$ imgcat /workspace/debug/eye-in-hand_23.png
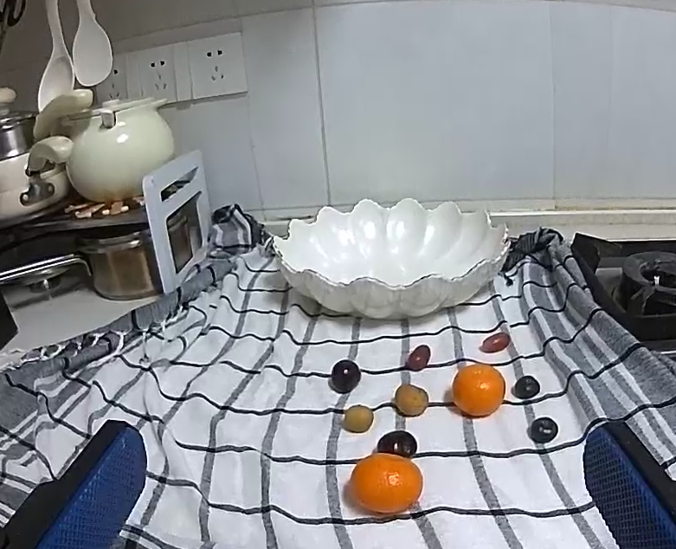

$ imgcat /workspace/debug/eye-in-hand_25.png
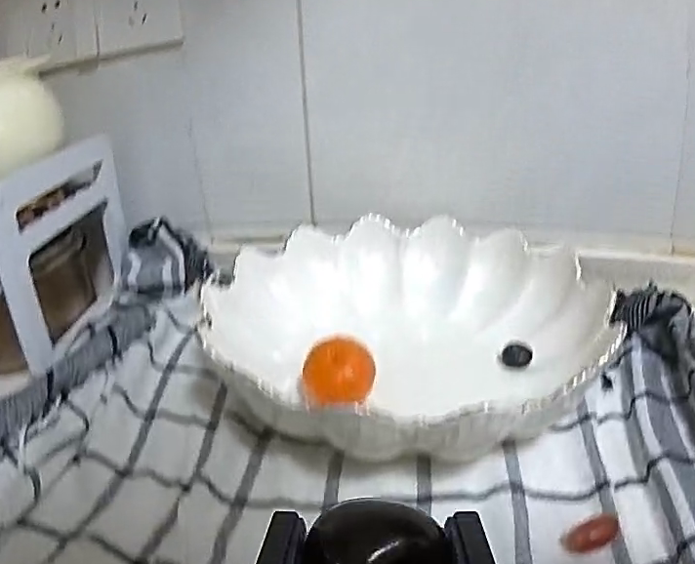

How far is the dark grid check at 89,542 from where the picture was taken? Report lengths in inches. 11.3 inches
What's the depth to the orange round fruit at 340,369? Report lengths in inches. 14.5 inches
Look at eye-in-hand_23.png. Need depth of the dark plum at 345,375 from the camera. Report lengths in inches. 18.2 inches
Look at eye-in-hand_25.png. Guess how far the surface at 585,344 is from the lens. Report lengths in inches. 15.2 inches
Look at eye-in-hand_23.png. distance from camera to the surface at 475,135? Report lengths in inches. 28.6 inches
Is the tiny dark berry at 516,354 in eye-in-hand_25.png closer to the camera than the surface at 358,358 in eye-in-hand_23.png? Yes
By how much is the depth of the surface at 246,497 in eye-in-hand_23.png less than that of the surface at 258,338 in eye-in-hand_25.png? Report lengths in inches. 2.9 inches
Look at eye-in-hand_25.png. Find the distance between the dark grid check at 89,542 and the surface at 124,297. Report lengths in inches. 10.5 inches
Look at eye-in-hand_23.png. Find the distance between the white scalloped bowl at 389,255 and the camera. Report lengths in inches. 28.5 inches
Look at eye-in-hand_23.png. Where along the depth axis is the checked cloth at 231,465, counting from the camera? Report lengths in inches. 15.2 inches
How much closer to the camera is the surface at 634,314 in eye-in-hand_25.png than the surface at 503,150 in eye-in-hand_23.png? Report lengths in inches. 11.7 inches
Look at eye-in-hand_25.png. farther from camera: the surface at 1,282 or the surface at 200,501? The surface at 1,282
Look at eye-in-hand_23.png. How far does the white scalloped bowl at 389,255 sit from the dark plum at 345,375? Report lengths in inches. 11.5 inches
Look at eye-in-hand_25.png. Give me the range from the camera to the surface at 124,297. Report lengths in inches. 20.2 inches
